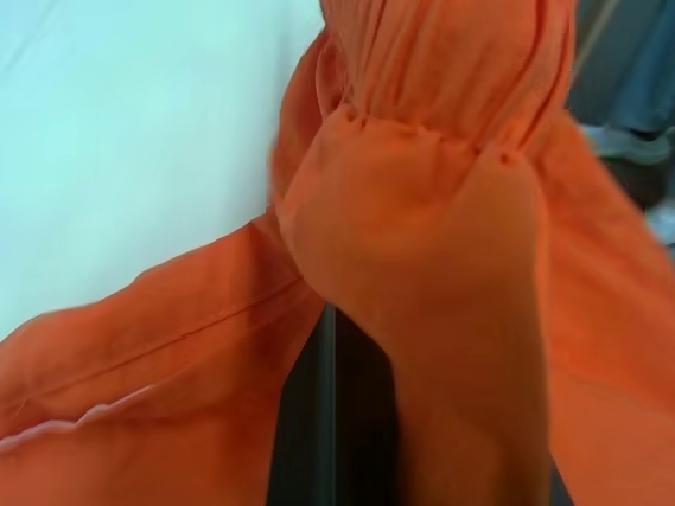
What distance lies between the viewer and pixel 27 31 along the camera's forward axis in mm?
340

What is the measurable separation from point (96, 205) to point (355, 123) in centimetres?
22.2

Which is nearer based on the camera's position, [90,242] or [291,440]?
[291,440]

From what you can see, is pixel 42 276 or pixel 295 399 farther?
pixel 42 276

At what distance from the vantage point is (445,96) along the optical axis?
0.062 m

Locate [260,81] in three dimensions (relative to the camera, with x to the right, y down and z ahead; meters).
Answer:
(-0.052, -0.116, 0.315)

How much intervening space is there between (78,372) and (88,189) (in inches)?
7.03

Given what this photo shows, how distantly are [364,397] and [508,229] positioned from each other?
32mm

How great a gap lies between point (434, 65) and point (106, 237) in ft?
0.716

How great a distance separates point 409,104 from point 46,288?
21.5 centimetres

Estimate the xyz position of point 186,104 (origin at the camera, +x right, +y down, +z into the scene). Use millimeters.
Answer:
(-96, -95, 299)

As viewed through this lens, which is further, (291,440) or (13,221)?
(13,221)

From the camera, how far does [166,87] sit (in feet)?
1.012

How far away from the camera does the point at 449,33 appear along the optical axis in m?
0.060

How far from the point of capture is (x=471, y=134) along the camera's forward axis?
0.064 meters

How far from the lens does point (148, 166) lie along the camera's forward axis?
0.873 ft

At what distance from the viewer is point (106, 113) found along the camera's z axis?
29.2 cm

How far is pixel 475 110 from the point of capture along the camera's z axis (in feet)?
0.207

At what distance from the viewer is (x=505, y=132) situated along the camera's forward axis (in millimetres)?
65

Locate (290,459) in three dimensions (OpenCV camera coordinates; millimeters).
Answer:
(-6, 27, 63)

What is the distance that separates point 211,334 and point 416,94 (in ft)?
0.230
